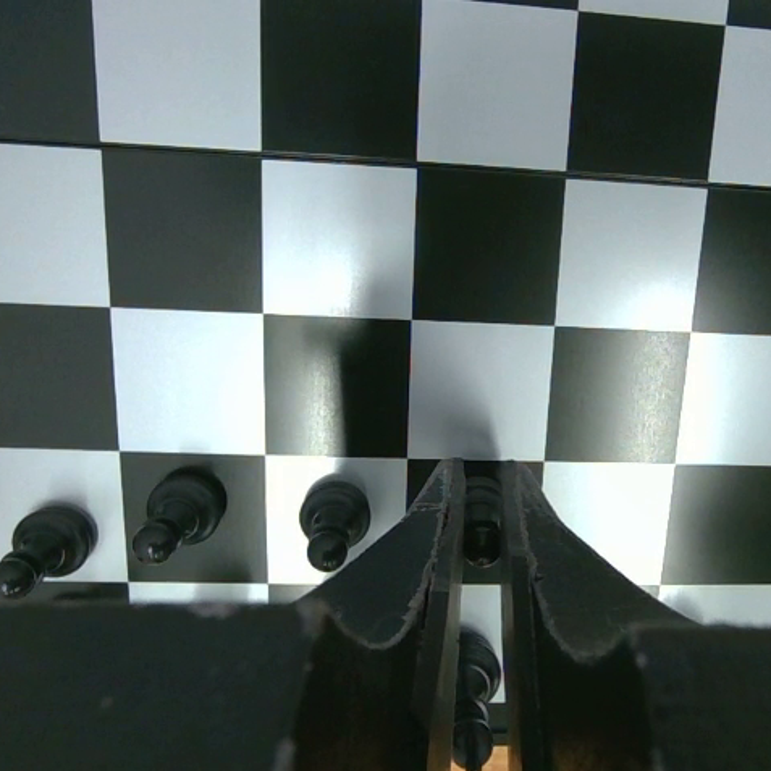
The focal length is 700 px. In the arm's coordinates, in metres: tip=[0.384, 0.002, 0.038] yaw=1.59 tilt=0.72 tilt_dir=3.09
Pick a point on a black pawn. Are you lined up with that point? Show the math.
Black pawn: pixel (337, 516)
Where the gripper would land if it went straight down: (479, 461)
Error right in the picture: about -0.032 m
Error up in the picture: about -0.010 m
Picture right, in the arm's axes = (cos(yaw), sin(yaw)) = (cos(1.59), sin(1.59)) = (-0.019, 1.000)
Picture up, in the arm's axes = (-sin(yaw), cos(yaw)) = (-1.000, -0.019)
Move = error right * picture right + error up * picture up = -0.032 * (-0.019, 1.000) + (-0.010) * (-1.000, -0.019) = (0.011, -0.032) m
Goal = tip + move = (0.384, 0.002) + (0.011, -0.032) = (0.395, -0.030) m
Distance to move = sqrt(0.011^2 + (-0.032)^2) = 0.034 m
Lined up (within 0.02 m)? 0.034 >= 0.02, so no
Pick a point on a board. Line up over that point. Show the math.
Board: pixel (278, 243)
Where the gripper would land if it went straight down: (479, 461)
Error right in the picture: about -0.043 m
Error up in the picture: about 0.048 m
Picture right, in the arm's axes = (cos(yaw), sin(yaw)) = (cos(1.59), sin(1.59)) = (-0.019, 1.000)
Picture up, in the arm's axes = (-sin(yaw), cos(yaw)) = (-1.000, -0.019)
Move = error right * picture right + error up * picture up = -0.043 * (-0.019, 1.000) + 0.048 * (-1.000, -0.019) = (-0.047, -0.044) m
Goal = tip + move = (0.384, 0.002) + (-0.047, -0.044) = (0.337, -0.042) m
Distance to move = sqrt((-0.047)^2 + (-0.044)^2) = 0.064 m
Lined up before moving (within 0.02 m)? 0.064 >= 0.02, so no
